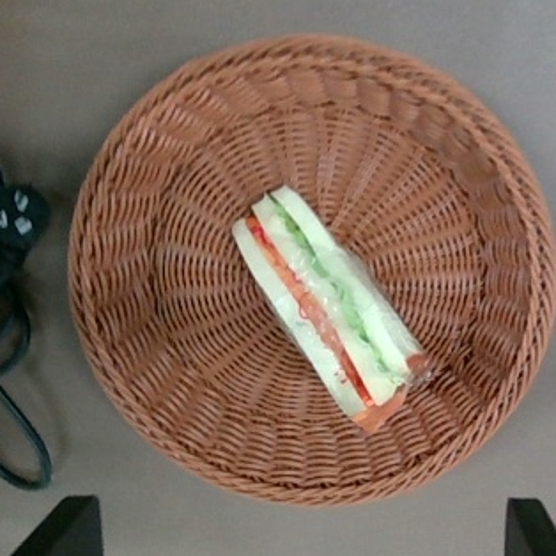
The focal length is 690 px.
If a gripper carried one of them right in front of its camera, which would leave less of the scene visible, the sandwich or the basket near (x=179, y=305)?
the basket
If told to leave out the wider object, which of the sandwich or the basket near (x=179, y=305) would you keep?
the sandwich
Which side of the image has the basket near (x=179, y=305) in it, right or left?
left
